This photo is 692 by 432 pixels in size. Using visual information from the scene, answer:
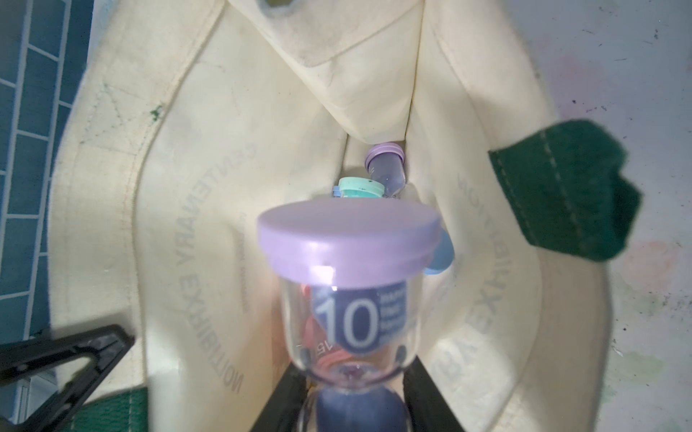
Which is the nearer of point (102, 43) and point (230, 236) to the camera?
point (102, 43)

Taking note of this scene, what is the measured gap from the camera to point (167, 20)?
4.27 inches

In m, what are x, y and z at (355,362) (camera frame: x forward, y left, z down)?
(0.064, -0.002, 0.035)

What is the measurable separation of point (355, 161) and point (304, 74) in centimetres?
16.4

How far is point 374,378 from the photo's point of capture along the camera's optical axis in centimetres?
6.5

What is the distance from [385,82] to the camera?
14.1cm

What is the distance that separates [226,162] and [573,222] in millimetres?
192

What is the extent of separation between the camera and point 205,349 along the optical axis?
175 mm

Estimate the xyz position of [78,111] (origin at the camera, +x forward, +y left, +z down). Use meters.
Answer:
(0.114, 0.127, -0.048)

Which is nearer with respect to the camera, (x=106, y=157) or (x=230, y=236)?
(x=106, y=157)

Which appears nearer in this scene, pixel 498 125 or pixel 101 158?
pixel 498 125

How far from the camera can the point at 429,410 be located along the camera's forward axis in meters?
0.06

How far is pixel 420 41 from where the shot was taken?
10.6cm

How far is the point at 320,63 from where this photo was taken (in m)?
0.12

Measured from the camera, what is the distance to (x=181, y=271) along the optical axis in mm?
166

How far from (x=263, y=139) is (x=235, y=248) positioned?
0.09m

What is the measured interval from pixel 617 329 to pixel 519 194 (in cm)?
28.8
